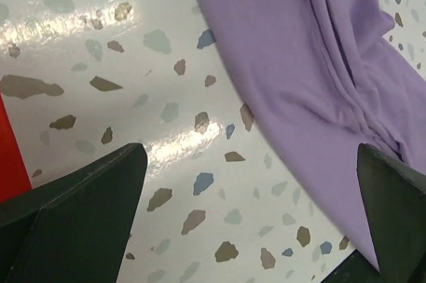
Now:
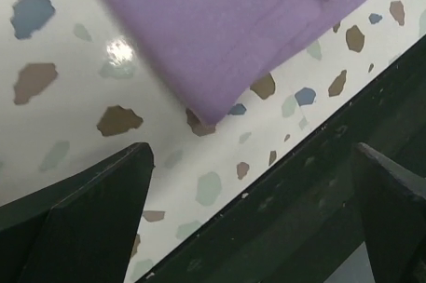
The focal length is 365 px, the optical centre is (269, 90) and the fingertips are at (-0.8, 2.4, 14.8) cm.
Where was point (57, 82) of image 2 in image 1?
[203, 222]
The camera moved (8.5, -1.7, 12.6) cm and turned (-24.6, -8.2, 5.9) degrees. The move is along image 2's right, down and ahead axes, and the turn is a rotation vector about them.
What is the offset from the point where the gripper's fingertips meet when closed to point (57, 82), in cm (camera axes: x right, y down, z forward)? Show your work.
Same point in image 1: (203, 222)
Lens distortion: small
With the camera's turn undone = (203, 222) rotated by (24.6, 8.2, -5.9) degrees = (264, 62)
Disparity in x = 264 − 57 = 207 px
Pixels from centre = 264 − 269 = -5 px
Depth = (focal length × move right − pixels from centre × move ahead) / disparity = (365 × 8.5 − (-5) × 12.6) / 207 = (3102.5 − (-63)) / 207 = 3165.5 / 207 = 15.3 cm
Right of the camera = (x − centre x) × depth / focal length = (57 − 269) × 15.3 / 365 = -8.9 cm
Down from the camera = (y − centre y) × depth / focal length = (82 − 90) × 15.3 / 365 = -0.3 cm
From the fingertips = (right, down, depth) − fingertips = (-8.9, -0.3, 15.3) − (-0.8, 2.4, 14.8) = (-8.1, -2.7, 0.5) cm
Is that point where the fingertips would close? no
